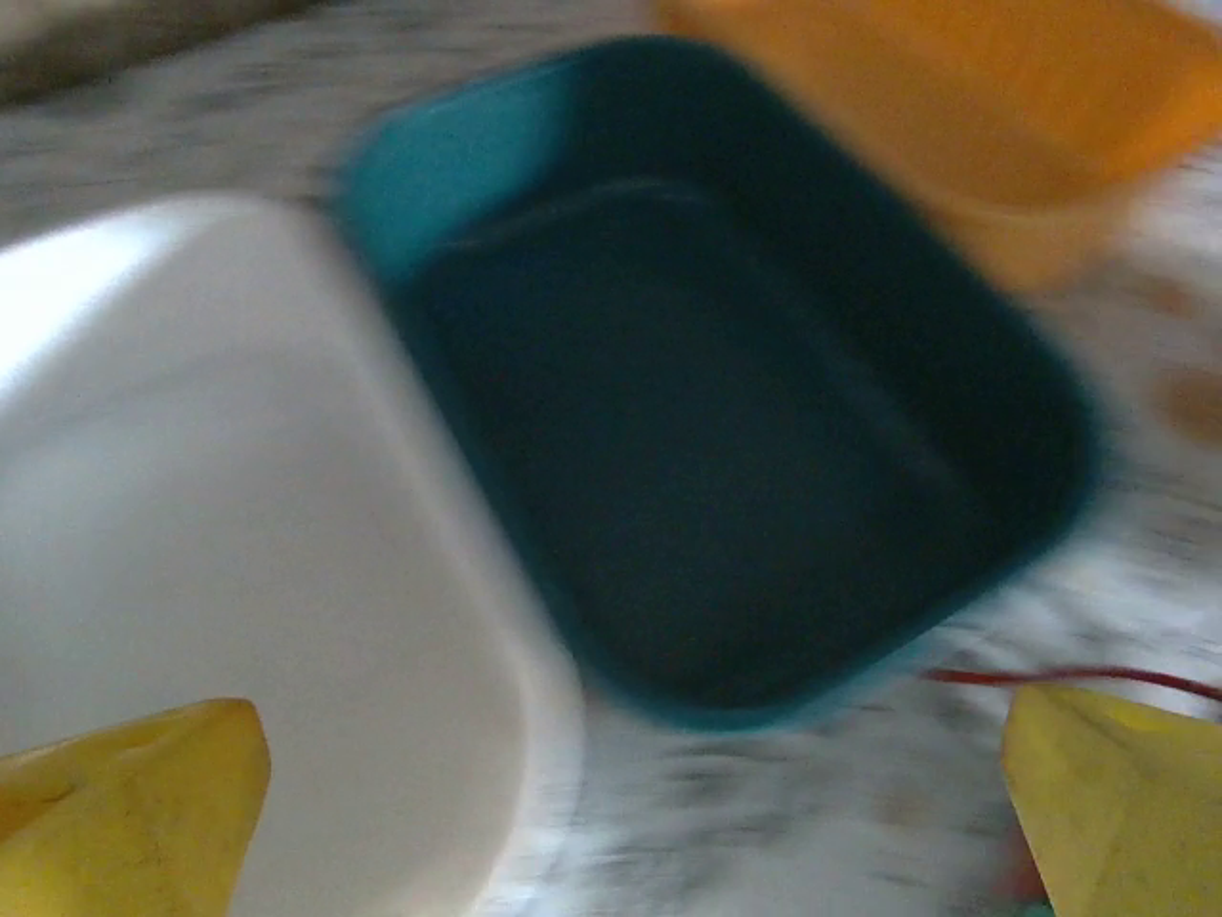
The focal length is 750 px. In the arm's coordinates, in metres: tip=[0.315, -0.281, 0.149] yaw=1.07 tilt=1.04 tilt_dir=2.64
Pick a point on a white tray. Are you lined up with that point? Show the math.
White tray: pixel (210, 516)
Going straight down, the gripper lands at: (633, 848)
Gap right in the image ≈ -0.142 m
Gap up in the image ≈ 0.101 m
Image right, in the arm's axes = (cos(yaw), sin(yaw)) = (cos(1.07), sin(1.07)) = (0.480, 0.877)
Image up, in the arm's axes = (-sin(yaw), cos(yaw)) = (-0.877, 0.480)
Move = gap right × image right + gap up × image up = -0.142 × (0.480, 0.877) + 0.101 × (-0.877, 0.480) = (-0.157, -0.076) m
Target = tip + move = (0.315, -0.281) + (-0.157, -0.076) = (0.158, -0.357) m
Distance to move = √((-0.157)² + (-0.076)²) = 0.174 m
Lined up (within 0.02 m)? 0.174 ≥ 0.02, so no
